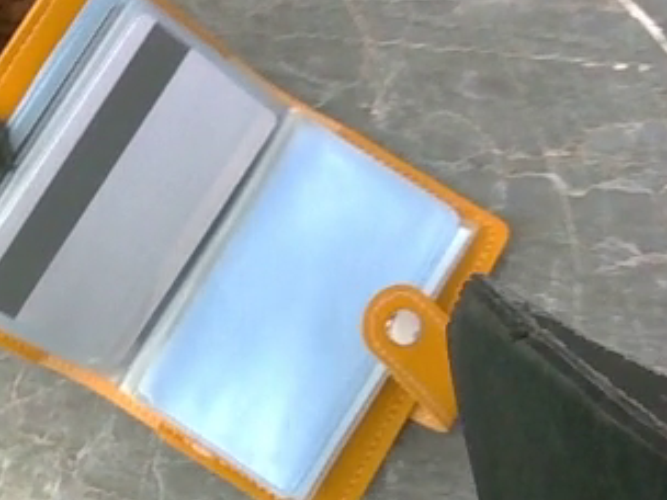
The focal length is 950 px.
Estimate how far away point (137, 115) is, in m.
0.244
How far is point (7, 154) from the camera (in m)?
0.235
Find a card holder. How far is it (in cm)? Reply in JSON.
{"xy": [209, 255], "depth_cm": 26.0}
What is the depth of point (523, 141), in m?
0.293
